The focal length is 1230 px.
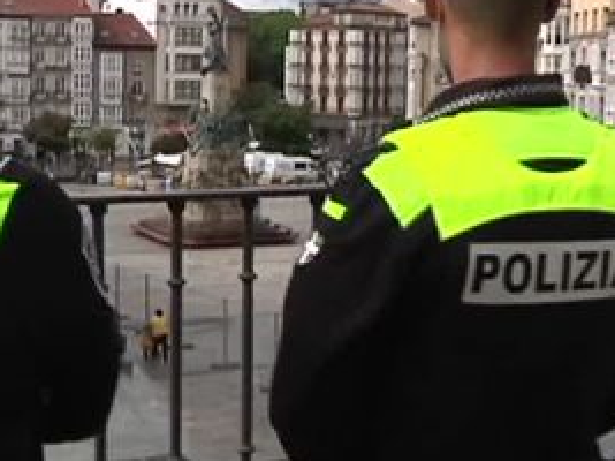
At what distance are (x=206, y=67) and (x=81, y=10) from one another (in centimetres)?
3196

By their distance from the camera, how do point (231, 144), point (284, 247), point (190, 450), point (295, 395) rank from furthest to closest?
point (231, 144), point (190, 450), point (284, 247), point (295, 395)

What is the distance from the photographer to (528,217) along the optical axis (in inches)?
81.7

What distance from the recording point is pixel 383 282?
205cm

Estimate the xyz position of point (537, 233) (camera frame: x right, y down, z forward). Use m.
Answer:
(0.38, 0.00, 2.08)

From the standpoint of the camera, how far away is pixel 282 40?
46.9m

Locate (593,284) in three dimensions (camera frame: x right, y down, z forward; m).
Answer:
(0.48, 0.09, 2.15)

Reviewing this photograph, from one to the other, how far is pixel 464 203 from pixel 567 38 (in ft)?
193

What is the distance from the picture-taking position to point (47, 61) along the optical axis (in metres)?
68.5

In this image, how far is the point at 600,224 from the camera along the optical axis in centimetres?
215

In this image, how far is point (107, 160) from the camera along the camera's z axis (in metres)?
54.6

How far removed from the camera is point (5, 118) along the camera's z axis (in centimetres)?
6484

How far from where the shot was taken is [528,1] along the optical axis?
221 cm

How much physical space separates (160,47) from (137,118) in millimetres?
6129

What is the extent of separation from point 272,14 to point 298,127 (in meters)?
13.7

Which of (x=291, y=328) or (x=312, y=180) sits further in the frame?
(x=312, y=180)

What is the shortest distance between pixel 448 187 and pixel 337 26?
146 ft

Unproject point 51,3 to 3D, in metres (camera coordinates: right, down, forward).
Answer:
(-15.09, -13.41, 71.21)

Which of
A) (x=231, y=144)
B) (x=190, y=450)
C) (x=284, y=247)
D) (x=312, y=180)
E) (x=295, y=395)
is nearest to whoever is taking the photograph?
(x=295, y=395)

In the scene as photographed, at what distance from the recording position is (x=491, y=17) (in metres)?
2.20

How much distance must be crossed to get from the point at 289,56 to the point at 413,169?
43.6 m

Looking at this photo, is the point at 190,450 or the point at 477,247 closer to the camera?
the point at 477,247
